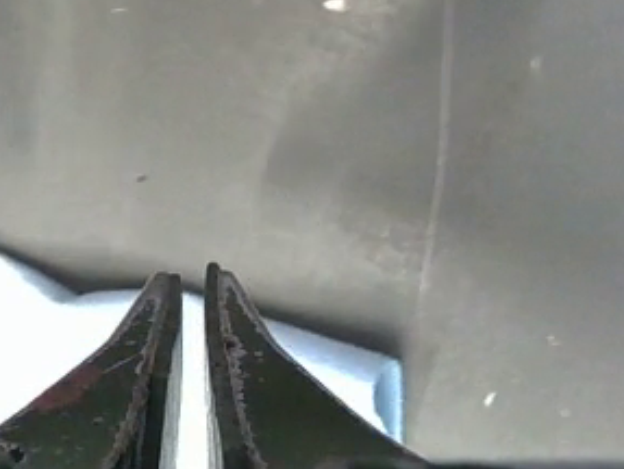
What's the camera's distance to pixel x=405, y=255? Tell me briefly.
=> The camera sees pixel x=405, y=255 at a depth of 0.171 m.
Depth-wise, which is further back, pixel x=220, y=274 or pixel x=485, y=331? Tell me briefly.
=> Out of pixel x=220, y=274 and pixel x=485, y=331, the one further from the camera is pixel x=485, y=331.
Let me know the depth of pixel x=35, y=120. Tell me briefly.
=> Seen from the camera, pixel x=35, y=120 lies at a depth of 0.187 m.
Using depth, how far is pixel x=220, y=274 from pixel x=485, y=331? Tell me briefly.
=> Going straight from pixel x=220, y=274 to pixel x=485, y=331 covers 0.058 m.
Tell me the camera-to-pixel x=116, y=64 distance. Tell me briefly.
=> From the lens, pixel x=116, y=64 is about 0.174 m away.
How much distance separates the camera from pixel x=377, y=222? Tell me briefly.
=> The depth of pixel x=377, y=222 is 0.170 m.
